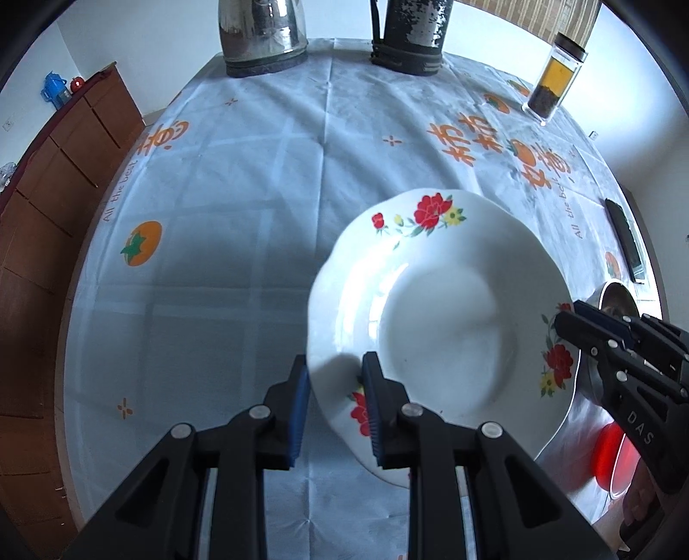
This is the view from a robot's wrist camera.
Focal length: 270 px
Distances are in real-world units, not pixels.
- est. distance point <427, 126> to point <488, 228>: 207 mm
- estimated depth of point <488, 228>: 148 mm
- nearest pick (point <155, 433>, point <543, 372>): point <543, 372>
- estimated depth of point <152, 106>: 1333 mm
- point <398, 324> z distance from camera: 144 mm
